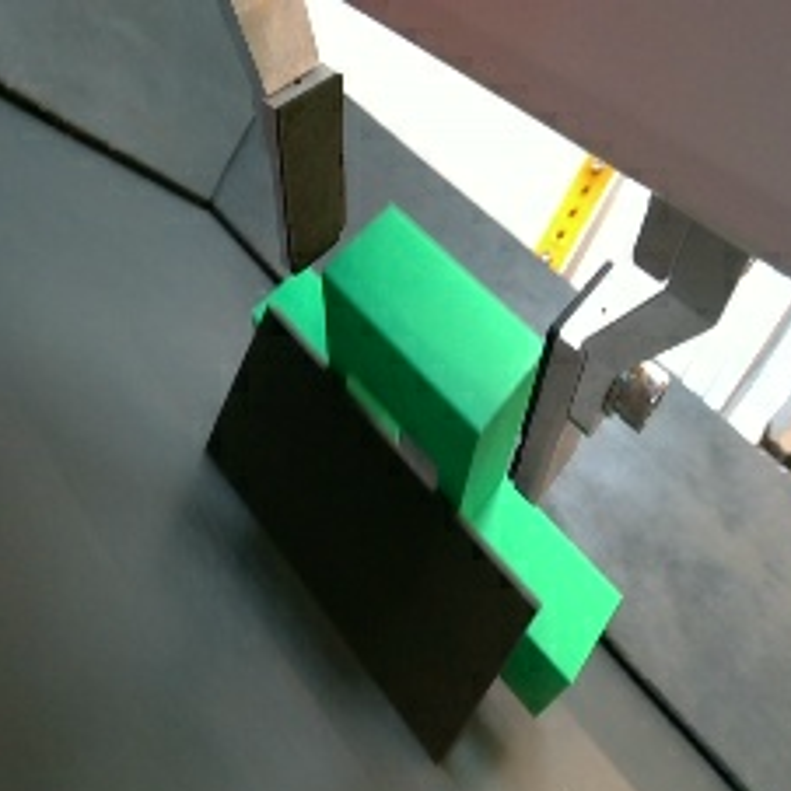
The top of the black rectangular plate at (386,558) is 4.5 cm above the tabletop.
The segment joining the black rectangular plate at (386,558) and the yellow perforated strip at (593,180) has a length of 47.7 cm.
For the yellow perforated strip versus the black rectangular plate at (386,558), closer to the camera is the black rectangular plate.
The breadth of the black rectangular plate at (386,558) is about 4.7 cm.
